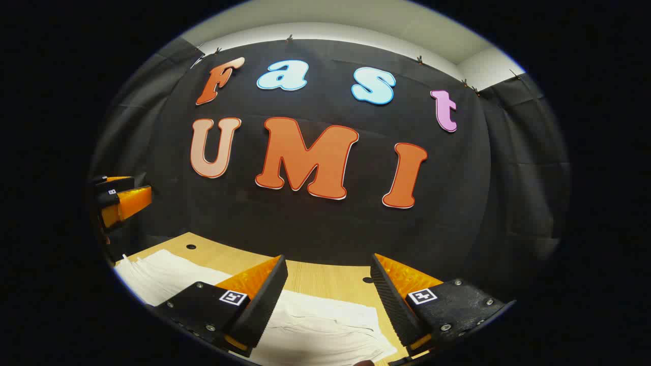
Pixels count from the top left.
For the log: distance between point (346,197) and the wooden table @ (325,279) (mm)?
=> 392 mm.
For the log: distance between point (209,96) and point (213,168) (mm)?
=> 410 mm.
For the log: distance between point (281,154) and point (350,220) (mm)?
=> 388 mm.
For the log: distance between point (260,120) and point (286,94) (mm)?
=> 155 mm.
